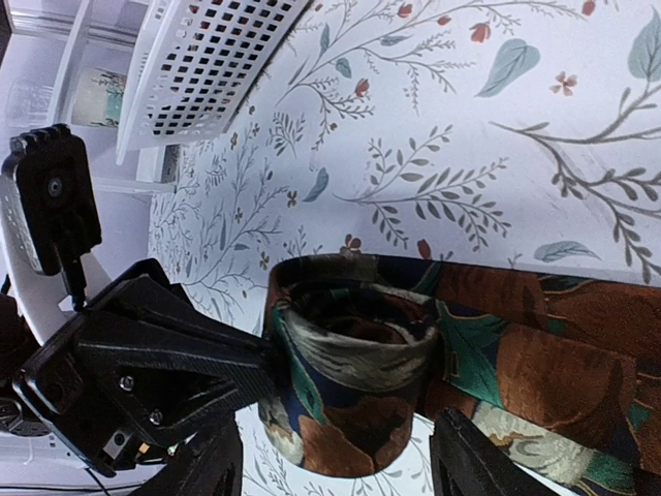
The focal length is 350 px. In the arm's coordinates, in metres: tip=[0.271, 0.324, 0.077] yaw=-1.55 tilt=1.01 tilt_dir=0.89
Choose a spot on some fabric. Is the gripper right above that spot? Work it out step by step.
Fabric: pixel (435, 336)
Going straight down, the gripper lands at: (372, 414)
Offset right in the image ≈ 0.007 m
Offset up in the image ≈ 0.023 m
Image right, in the arm's axes = (cos(yaw), sin(yaw)) = (cos(-1.55), sin(-1.55)) = (0.021, -1.000)
Image up, in the arm's axes = (-sin(yaw), cos(yaw)) = (1.000, 0.021)
Move = offset right × image right + offset up × image up = 0.007 × (0.021, -1.000) + 0.023 × (1.000, 0.021) = (0.023, -0.007) m
Goal = tip + move = (0.271, 0.324) + (0.023, -0.007) = (0.294, 0.317) m
Distance to move = √(0.023² + (-0.007)²) = 0.024 m
Lined up (within 0.02 m)? 0.024 ≥ 0.02, so no
